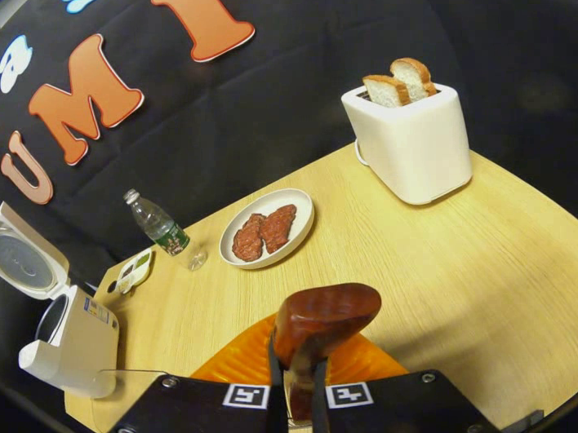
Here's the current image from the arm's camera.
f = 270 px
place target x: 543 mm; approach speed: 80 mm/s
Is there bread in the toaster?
Yes, two slices.
What is the depth value of point (216, 209)?
About 73.2 cm
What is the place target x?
543 mm
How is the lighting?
Bright on the table, with a dark backdrop.
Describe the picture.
A gripper holds a shiny reddish-brown object over a light wooden table with a white toaster, a plate of brown meat-like pieces, a plastic bottle and an open white appliance, in front of a black cloth with orange letters.
